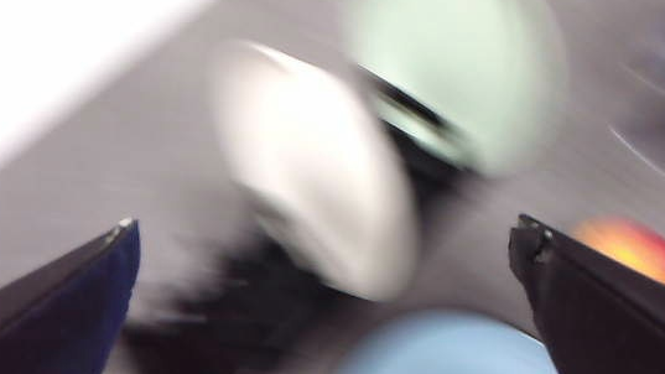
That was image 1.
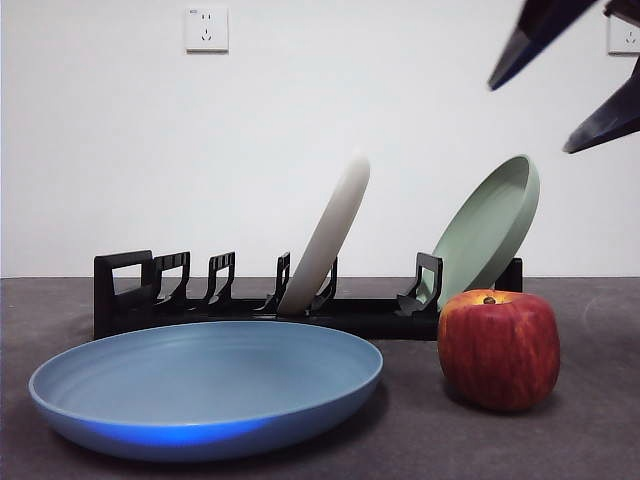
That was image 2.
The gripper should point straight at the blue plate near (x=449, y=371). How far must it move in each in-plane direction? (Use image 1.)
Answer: Adjust 90 mm right and 247 mm down.
